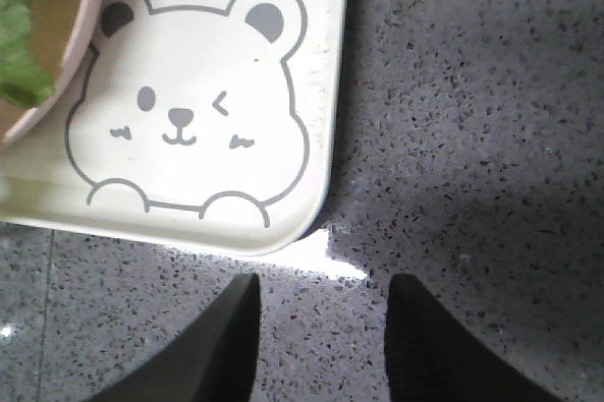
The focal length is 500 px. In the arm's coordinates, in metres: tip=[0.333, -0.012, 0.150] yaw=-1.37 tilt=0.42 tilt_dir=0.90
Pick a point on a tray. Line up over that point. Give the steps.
Tray: at (186, 135)
Where the gripper would land: (381, 253)
Error right in the image ~ -0.086 m
Error up in the image ~ 0.046 m
Image right, in the arm's axes = (cos(yaw), sin(yaw)) = (cos(-1.37), sin(-1.37)) = (0.199, -0.980)
Image up, in the arm's axes = (-sin(yaw), cos(yaw)) = (0.980, 0.199)
Move = error right * image right + error up * image up = -0.086 * (0.199, -0.980) + 0.046 * (0.980, 0.199) = (0.028, 0.093) m
Goal = tip + move = (0.333, -0.012) + (0.028, 0.093) = (0.361, 0.081) m
Distance to move = sqrt(0.028**2 + 0.093**2) = 0.097 m
Lined up to begin with (within 0.02 m)? 0.097 >= 0.02, so no
